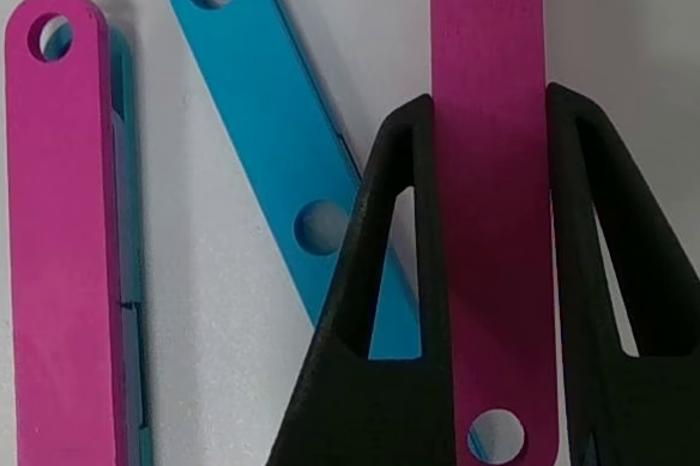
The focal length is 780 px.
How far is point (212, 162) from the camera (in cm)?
15.2
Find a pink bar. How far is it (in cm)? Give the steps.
Location: (64, 230)
Edge pixels: (12, 278), (119, 275)
Size in the image = √((119 - 12)² + (278 - 275)²) = 107 px
Real size ≈ 2.1 cm
Depth = focal length × real size / size in the image = 780 × 2.1 / 107 = 15.3 cm
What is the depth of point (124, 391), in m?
0.143
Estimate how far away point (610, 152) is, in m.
0.114
